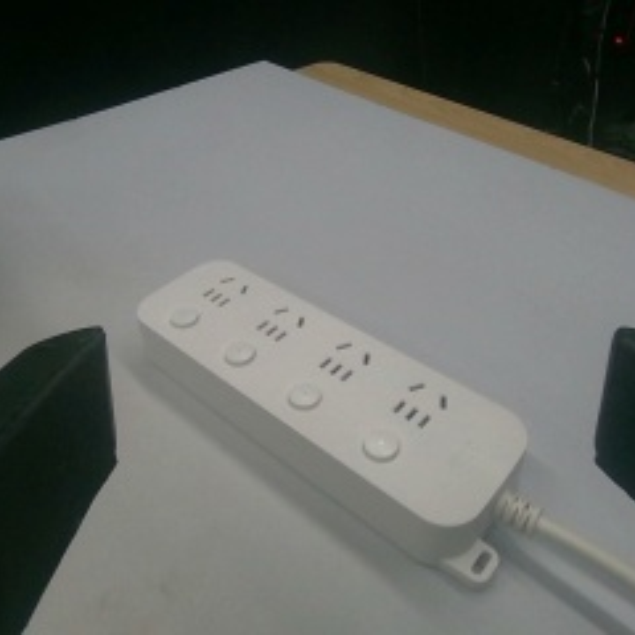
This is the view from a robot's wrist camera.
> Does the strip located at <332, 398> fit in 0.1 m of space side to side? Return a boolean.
true
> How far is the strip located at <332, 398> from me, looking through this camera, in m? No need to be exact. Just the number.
0.26
